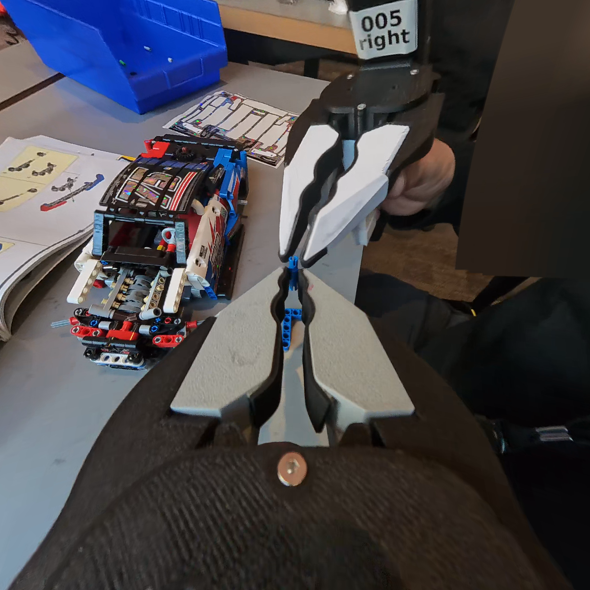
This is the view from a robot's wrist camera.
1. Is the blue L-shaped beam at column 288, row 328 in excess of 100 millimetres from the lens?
yes
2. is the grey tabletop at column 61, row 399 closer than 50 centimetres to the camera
yes
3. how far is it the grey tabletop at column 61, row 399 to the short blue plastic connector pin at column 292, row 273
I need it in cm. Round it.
21
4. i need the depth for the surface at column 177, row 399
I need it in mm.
67
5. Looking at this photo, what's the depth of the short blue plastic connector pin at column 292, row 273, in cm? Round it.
14
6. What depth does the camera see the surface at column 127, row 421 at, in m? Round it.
0.06
